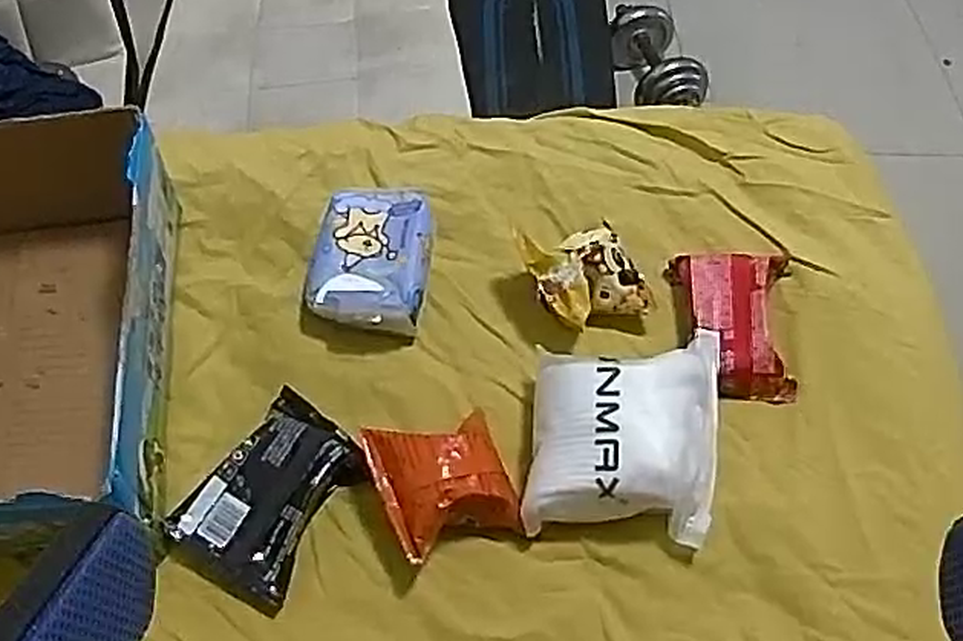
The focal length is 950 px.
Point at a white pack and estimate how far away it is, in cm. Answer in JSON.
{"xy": [625, 430], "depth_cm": 50.6}
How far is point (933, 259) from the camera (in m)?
1.561
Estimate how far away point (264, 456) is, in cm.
52.5
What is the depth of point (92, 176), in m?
0.575
